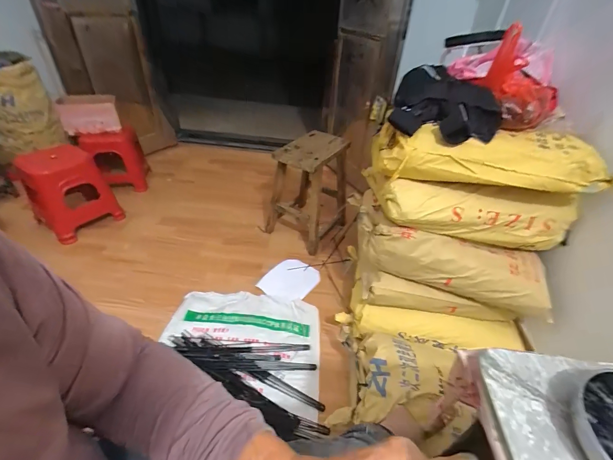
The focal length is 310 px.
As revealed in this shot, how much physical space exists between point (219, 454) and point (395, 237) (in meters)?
0.901

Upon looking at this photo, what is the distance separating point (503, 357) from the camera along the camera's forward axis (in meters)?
0.373

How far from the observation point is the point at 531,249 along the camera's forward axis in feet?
3.585

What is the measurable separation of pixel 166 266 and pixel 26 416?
1565mm

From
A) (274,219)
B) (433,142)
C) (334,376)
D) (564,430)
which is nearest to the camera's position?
(564,430)

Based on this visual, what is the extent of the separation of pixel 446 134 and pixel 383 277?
1.737 feet

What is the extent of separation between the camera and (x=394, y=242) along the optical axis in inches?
40.95

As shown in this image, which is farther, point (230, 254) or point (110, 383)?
point (230, 254)

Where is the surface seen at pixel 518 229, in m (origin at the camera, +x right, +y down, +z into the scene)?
(0.689, -0.001, 1.002)

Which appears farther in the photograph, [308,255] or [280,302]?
[308,255]

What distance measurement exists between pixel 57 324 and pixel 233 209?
6.456 feet

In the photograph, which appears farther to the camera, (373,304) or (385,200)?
(373,304)

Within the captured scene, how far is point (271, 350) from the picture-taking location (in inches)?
47.61

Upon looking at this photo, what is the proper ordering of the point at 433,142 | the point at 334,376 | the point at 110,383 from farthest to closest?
the point at 334,376
the point at 433,142
the point at 110,383

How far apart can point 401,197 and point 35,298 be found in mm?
909

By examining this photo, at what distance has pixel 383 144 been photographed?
99.2 centimetres

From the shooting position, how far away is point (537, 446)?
298 millimetres

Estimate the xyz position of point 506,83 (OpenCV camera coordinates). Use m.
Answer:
(0.669, -0.491, 1.029)

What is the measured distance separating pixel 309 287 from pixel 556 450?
46.77 inches

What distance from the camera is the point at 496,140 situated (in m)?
0.913

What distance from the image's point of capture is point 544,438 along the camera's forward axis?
0.304m

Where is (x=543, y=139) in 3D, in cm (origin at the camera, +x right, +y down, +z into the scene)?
(73.1, -28.1, 95.3)

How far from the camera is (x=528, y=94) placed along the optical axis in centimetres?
97.8
